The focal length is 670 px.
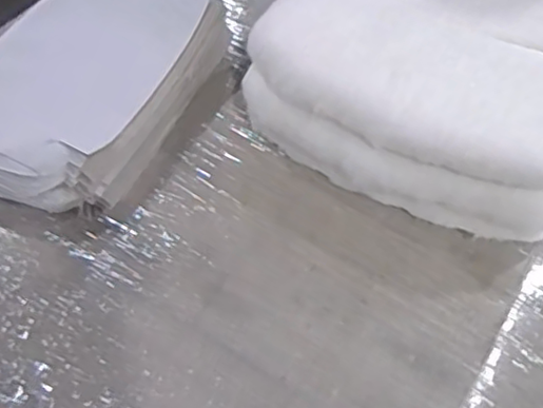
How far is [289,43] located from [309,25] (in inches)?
1.95

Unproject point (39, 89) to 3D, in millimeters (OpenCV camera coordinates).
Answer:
(-334, -166, 951)

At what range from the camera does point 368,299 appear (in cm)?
83.5

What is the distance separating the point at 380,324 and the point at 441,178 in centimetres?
19.6

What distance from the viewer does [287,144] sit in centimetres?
91.8

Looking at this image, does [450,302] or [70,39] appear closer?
[450,302]

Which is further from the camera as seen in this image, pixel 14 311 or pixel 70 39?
pixel 70 39

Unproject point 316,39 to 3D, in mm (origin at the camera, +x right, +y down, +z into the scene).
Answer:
(59, -214, 864)

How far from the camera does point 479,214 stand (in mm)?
843

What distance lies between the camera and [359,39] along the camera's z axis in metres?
0.879

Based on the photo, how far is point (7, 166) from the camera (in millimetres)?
835

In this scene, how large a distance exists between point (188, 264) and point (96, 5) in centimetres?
43.0

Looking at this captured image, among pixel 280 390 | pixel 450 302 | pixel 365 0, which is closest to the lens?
pixel 280 390

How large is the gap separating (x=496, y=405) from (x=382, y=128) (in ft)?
1.164

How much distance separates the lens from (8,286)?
822 mm

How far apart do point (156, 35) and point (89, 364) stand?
494mm

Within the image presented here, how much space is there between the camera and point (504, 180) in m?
0.782

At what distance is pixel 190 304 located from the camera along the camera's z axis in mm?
822

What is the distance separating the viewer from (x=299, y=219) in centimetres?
90.3

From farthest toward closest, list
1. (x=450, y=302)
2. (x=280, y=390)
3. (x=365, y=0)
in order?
(x=365, y=0), (x=450, y=302), (x=280, y=390)

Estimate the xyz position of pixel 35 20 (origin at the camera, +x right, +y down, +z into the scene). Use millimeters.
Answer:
(-351, -273, 979)

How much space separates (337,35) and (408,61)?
0.327 ft
